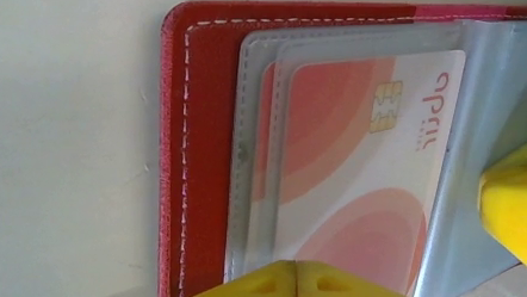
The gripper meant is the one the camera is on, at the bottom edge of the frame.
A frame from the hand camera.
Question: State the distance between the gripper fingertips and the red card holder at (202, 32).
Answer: about 2 inches

